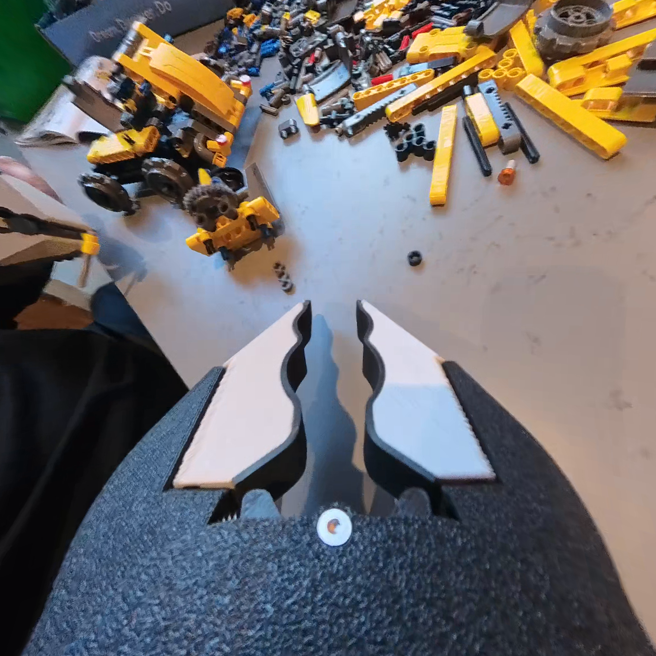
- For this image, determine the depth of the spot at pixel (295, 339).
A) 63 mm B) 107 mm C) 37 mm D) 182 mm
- B) 107 mm
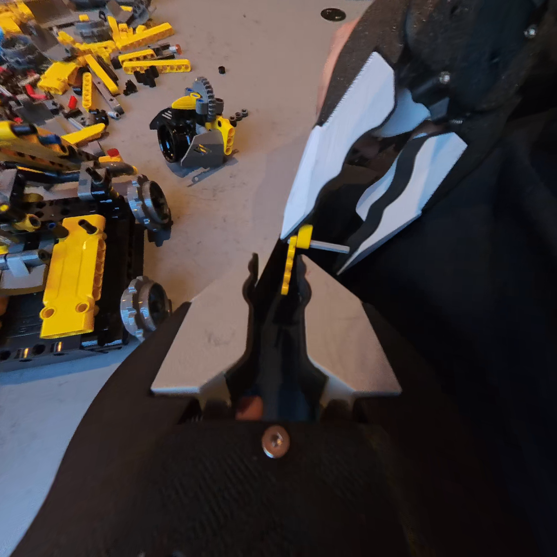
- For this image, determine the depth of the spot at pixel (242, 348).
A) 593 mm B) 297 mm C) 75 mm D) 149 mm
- C) 75 mm
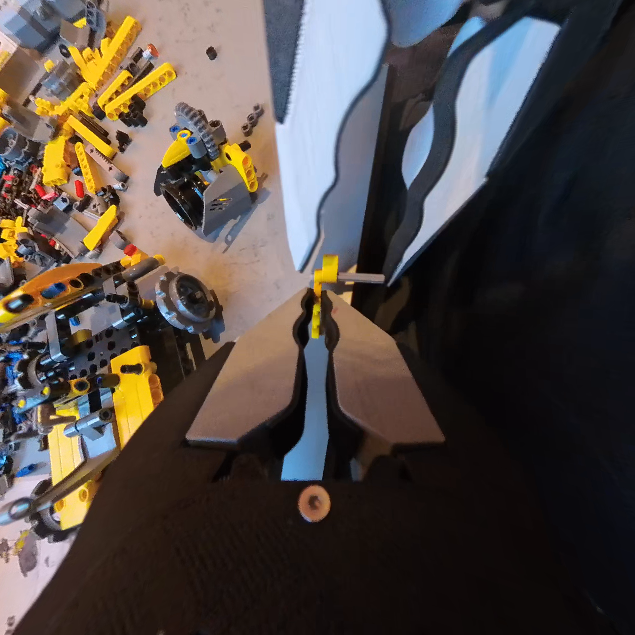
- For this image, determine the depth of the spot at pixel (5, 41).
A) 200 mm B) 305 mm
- B) 305 mm
